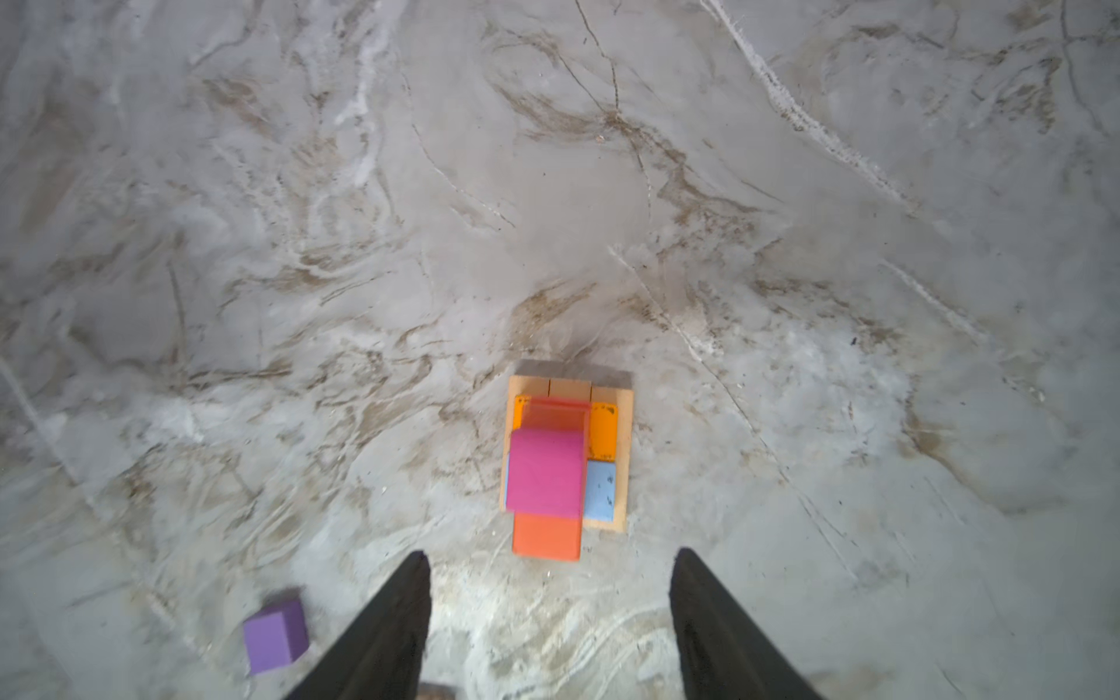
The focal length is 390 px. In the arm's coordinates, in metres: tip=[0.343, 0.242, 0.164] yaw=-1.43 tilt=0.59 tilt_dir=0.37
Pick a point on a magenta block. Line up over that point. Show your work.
Magenta block: pixel (546, 473)
Spot straight below the gripper: (569, 504)
Error right in the picture ~ -0.009 m
Error up in the picture ~ 0.010 m
Picture right, in the arm's axes = (cos(yaw), sin(yaw)) = (cos(-1.43), sin(-1.43)) = (0.140, -0.990)
Picture up, in the arm's axes = (-sin(yaw), cos(yaw)) = (0.990, 0.140)
Move = error right * picture right + error up * picture up = -0.009 * (0.140, -0.990) + 0.010 * (0.990, 0.140) = (0.009, 0.010) m
Target = tip + move = (0.343, 0.242) + (0.009, 0.010) = (0.352, 0.252) m
Length of the move = sqrt(0.009**2 + 0.010**2) = 0.013 m
Lined up already (within 0.02 m)? 0.013 < 0.02, so yes
